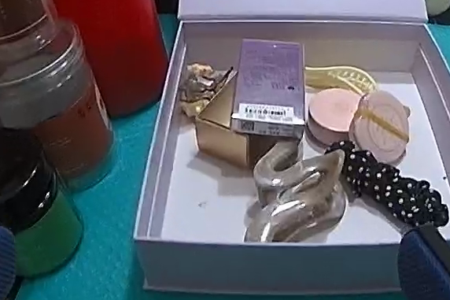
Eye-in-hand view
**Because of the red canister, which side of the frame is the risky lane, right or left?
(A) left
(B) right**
A

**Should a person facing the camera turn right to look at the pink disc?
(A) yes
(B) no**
B

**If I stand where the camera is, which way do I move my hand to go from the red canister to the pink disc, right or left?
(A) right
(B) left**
A

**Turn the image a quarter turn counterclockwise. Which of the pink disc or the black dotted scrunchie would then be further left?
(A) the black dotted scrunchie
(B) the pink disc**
B

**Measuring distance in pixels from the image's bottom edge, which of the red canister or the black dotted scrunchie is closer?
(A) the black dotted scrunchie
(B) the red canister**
A

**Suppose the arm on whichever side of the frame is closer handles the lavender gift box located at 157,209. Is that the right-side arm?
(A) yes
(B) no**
B

